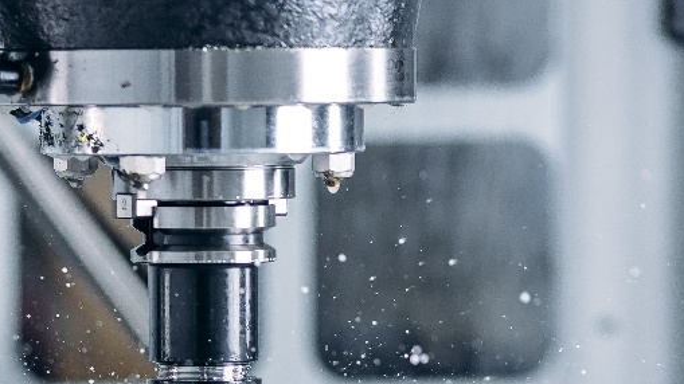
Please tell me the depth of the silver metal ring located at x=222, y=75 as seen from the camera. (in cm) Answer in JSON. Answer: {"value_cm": 140.0}
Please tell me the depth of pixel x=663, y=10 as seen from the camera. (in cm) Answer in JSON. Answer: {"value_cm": 196.7}
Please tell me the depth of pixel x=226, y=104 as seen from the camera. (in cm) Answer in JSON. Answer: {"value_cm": 140.4}
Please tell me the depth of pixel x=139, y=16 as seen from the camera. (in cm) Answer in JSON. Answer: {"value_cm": 139.6}
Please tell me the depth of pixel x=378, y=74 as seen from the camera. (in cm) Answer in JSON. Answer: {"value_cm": 143.9}
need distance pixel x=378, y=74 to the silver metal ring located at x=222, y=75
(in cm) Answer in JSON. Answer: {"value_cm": 8.3}
